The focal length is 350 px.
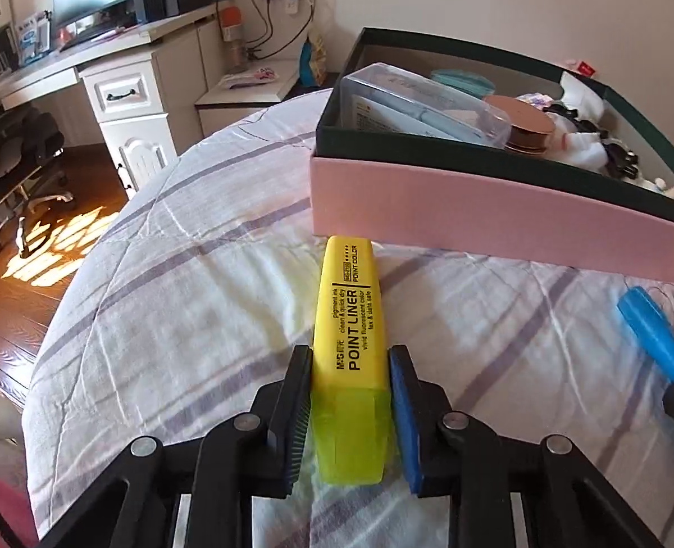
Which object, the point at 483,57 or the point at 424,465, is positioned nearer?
the point at 424,465

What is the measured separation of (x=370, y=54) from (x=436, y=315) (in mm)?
267

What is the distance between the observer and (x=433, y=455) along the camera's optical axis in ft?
0.224

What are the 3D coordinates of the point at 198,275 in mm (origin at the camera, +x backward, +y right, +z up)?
(-149, -63, -1)

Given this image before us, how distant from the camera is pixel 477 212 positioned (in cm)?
14.5

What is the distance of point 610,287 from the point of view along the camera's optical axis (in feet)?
0.490

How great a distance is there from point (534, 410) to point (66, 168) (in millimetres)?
2300

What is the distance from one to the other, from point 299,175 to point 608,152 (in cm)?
20.2

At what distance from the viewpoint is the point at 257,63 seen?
108.1 centimetres

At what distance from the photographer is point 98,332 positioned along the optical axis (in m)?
0.127

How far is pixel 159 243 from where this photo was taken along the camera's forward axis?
0.530 feet

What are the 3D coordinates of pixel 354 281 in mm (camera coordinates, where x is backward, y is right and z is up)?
(-130, 7, -3)

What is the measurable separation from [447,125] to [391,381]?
0.396ft

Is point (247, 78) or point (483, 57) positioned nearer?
point (483, 57)

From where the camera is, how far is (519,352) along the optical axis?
0.419ft

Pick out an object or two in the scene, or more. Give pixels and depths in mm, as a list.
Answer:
- yellow highlighter (350,342): 111 mm

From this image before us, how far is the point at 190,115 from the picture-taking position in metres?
0.932

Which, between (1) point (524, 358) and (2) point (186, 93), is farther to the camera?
(2) point (186, 93)
